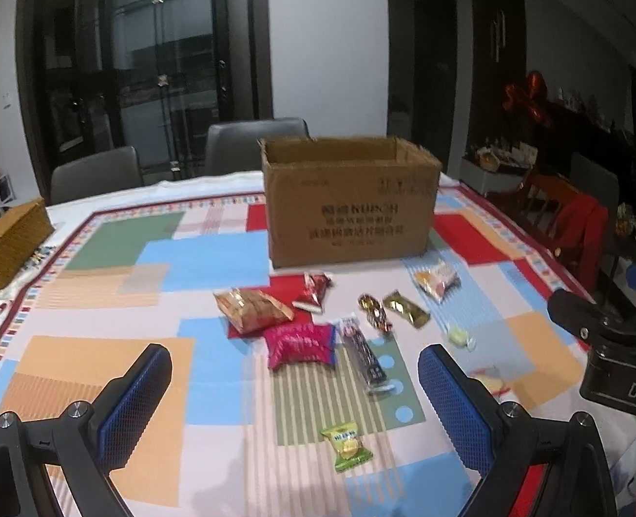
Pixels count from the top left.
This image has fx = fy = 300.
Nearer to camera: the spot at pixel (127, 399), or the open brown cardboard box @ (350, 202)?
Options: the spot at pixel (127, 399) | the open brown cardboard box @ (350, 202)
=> the spot at pixel (127, 399)
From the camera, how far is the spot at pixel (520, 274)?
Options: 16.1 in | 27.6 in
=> 16.1 in
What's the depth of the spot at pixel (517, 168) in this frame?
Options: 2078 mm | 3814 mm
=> 2078 mm
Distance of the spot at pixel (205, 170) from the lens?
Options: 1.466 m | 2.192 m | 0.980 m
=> 0.980 m
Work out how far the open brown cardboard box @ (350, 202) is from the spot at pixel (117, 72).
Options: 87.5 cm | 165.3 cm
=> 165.3 cm
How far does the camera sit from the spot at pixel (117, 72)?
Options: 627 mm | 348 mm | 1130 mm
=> 1130 mm
